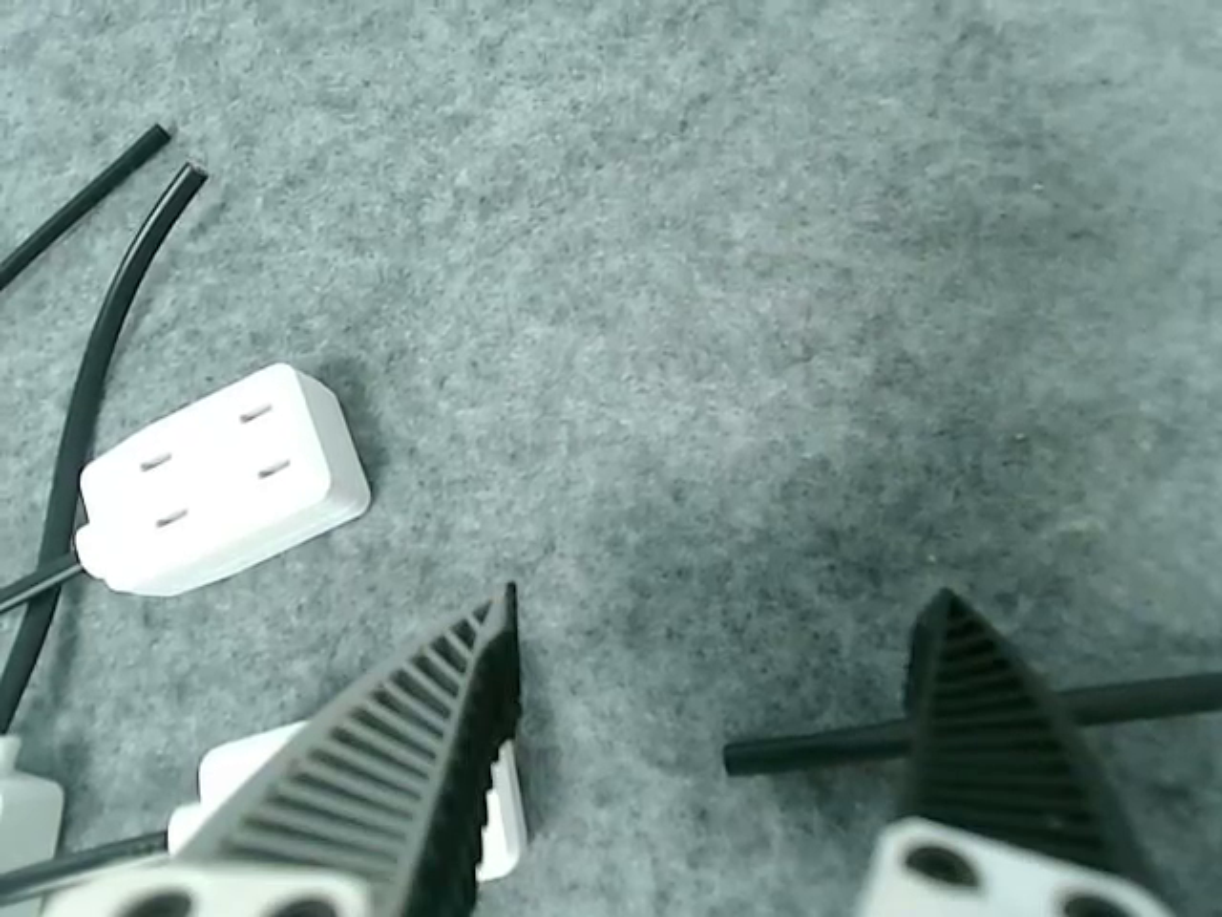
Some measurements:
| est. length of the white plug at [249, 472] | 5.7 centimetres |
